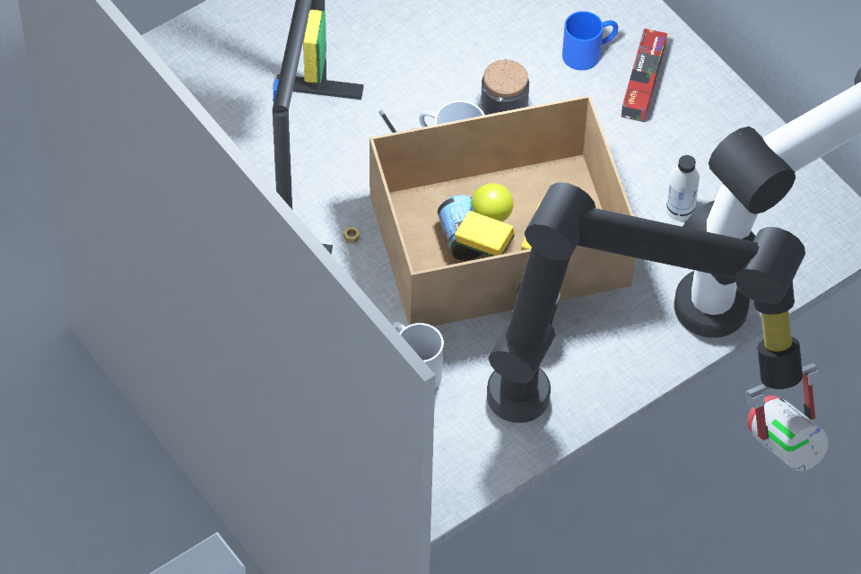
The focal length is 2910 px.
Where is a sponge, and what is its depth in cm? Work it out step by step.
Position in the image: (484, 234)
Endpoints: (460, 226), (509, 243)
Apparent span = √((509 − 460)² + (243 − 226)²) = 52 px
Actual span ≈ 9.3 cm
Depth = focal length × actual span ÷ apparent span = 2910 × 9.3 ÷ 52 = 520.4 cm
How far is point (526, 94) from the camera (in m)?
5.21
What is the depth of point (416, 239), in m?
5.14
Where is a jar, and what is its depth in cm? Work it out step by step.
Position in the image: (790, 434)
Endpoints: (765, 414), (820, 460)
Apparent span = √((820 − 765)² + (460 − 414)²) = 72 px
Actual span ≈ 11.4 cm
Depth = focal length × actual span ÷ apparent span = 2910 × 11.4 ÷ 72 = 460.8 cm
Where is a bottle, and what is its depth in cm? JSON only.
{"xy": [682, 189], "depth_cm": 509.9}
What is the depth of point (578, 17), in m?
5.34
